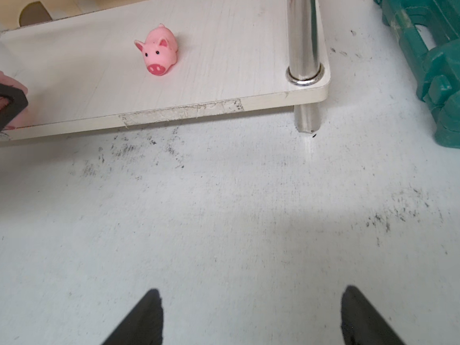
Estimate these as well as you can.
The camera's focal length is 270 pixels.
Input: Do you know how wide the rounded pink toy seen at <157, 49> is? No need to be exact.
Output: Roughly 4 cm.
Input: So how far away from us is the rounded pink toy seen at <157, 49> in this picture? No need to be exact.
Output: I'd estimate 26 cm.
